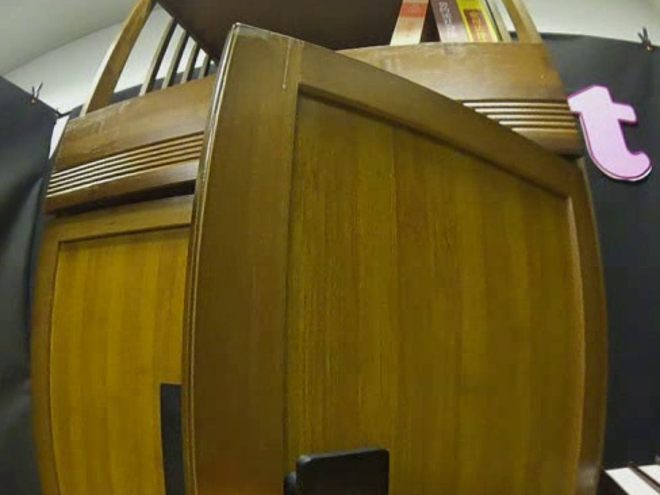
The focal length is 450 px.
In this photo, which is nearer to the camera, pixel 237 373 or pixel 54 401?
pixel 237 373

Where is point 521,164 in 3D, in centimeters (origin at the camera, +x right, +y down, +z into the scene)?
(12.3, -6.5, 25.9)

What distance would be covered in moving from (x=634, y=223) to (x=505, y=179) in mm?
788

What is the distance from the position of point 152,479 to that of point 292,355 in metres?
0.337

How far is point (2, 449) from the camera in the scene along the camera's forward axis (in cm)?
81.4

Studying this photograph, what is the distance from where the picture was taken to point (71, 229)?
455 mm

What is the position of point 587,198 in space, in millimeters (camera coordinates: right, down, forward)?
(207, -53, 307)

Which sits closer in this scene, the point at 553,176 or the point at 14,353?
the point at 553,176

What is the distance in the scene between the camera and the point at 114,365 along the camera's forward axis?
0.396 meters

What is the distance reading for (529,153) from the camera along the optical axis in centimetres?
26.9

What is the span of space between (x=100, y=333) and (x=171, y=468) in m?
0.187

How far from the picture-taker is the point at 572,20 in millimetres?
1048

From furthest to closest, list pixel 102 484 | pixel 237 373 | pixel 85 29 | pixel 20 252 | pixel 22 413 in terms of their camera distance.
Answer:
1. pixel 85 29
2. pixel 20 252
3. pixel 22 413
4. pixel 102 484
5. pixel 237 373

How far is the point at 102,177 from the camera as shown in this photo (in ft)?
1.491

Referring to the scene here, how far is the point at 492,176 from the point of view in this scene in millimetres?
240

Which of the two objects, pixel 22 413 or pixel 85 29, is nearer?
pixel 22 413

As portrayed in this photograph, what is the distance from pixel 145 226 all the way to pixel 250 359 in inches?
13.01

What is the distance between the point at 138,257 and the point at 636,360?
90.6 centimetres

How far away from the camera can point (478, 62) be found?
0.375 m

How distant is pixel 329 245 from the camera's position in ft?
0.567

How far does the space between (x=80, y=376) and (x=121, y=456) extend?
11.0 cm

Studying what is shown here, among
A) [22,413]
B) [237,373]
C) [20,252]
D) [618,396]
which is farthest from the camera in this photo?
[20,252]

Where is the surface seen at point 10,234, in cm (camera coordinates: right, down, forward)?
(-100.9, -9.1, 110.6)
